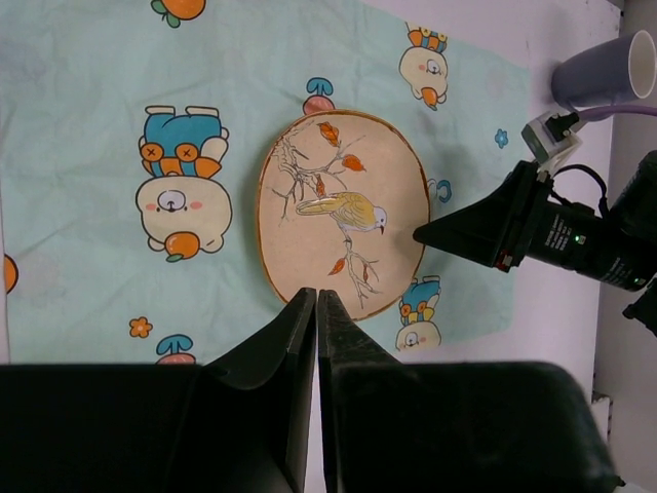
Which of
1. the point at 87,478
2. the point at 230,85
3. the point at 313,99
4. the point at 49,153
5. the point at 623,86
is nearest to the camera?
the point at 87,478

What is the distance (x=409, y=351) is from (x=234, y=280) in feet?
0.755

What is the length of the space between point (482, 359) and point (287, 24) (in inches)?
19.20

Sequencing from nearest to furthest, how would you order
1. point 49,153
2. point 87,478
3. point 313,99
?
point 87,478, point 49,153, point 313,99

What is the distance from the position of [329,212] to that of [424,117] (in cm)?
16.6

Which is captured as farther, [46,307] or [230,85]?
[230,85]

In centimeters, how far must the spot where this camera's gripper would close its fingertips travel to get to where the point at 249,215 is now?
20.4

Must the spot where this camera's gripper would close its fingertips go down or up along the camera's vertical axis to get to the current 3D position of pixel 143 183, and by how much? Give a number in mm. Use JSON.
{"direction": "up", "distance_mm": 67}

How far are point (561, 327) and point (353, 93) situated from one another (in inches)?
20.46

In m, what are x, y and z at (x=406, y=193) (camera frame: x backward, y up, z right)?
(-0.423, 0.062, 0.078)

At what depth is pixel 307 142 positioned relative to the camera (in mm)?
355

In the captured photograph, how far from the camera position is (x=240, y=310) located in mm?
346

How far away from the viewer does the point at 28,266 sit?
0.263 metres

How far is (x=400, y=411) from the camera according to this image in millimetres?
31

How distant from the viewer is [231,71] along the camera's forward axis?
32.2 cm

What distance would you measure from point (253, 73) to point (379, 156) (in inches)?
5.63

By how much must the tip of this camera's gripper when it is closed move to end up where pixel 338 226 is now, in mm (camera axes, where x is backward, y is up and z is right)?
(-236, 41, 12)

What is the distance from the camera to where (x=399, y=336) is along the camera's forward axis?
1.489 feet

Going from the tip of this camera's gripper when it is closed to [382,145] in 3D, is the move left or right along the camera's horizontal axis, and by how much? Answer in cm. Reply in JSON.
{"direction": "right", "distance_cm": 5.6}

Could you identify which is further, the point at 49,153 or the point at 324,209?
the point at 324,209

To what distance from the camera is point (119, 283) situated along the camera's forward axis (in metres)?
0.293

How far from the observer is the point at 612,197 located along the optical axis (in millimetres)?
735

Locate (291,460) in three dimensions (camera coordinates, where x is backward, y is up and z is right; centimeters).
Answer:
(-7.0, -3.7, -0.7)

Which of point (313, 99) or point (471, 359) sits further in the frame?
point (471, 359)

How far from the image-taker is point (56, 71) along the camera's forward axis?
0.859ft

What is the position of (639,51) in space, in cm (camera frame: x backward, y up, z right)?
(-51.5, 25.9, 39.8)

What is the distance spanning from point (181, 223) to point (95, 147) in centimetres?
7.7
